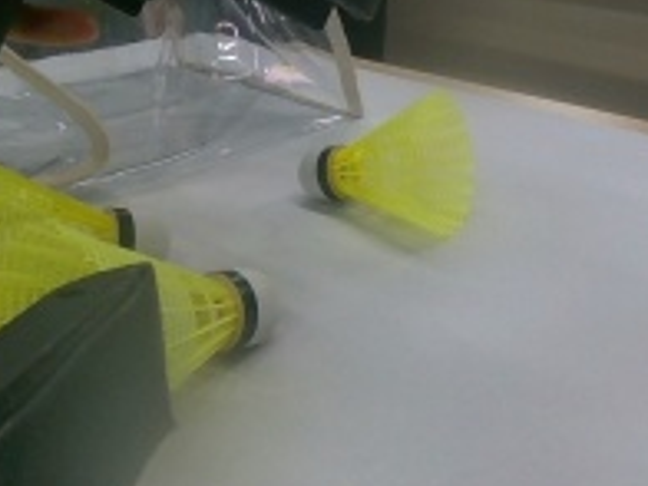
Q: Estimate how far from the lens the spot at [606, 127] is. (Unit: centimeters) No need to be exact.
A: 46 cm
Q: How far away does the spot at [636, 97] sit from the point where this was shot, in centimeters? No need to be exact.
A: 149 cm
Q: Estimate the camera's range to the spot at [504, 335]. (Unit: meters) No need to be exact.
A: 0.25 m
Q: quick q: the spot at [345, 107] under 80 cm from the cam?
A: yes
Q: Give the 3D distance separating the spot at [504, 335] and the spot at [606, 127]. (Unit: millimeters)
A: 263 mm
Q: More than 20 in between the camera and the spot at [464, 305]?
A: no
